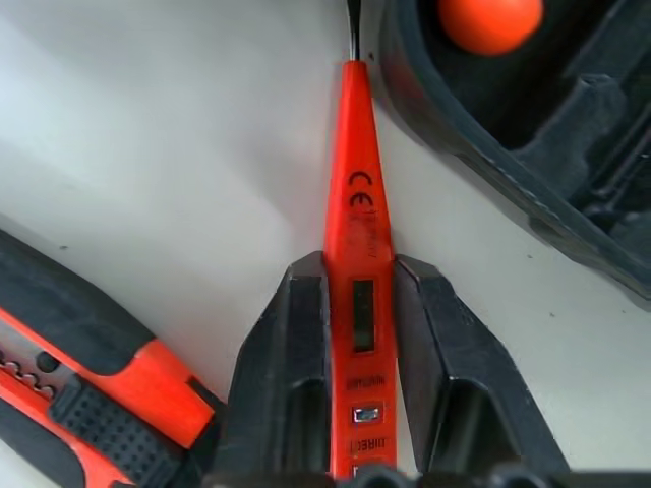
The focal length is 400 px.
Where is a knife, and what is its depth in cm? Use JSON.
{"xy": [92, 406], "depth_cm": 8.7}
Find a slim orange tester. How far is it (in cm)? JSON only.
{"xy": [358, 254], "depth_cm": 9.0}
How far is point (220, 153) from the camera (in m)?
0.09
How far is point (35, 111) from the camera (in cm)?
9.0
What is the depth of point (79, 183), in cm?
9.3
